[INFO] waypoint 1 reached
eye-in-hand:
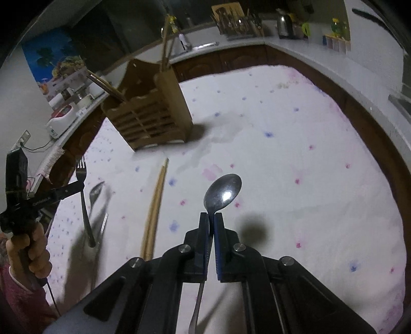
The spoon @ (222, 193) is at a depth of 12 centimeters.
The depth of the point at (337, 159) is 16 centimeters.
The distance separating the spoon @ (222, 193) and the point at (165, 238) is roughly 10 centimeters.
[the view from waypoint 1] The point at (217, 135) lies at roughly 25 centimeters from the camera.
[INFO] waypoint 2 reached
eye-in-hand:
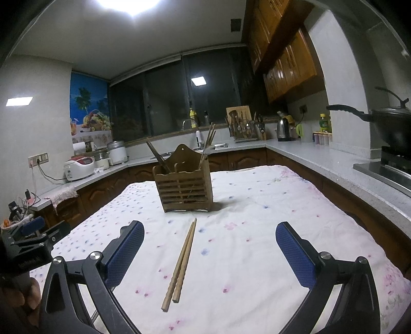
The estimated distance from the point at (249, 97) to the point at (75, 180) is 236 centimeters.
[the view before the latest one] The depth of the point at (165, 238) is 17 centimeters.
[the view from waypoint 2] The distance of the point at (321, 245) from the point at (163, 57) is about 285 centimeters.
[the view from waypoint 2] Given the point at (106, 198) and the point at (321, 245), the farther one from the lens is the point at (106, 198).
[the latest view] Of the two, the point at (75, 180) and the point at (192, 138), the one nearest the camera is the point at (75, 180).
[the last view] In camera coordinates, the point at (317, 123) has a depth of 112 centimeters.
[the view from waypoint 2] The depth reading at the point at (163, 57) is 196 centimeters.
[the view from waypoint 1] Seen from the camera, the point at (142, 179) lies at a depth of 24 centimeters.
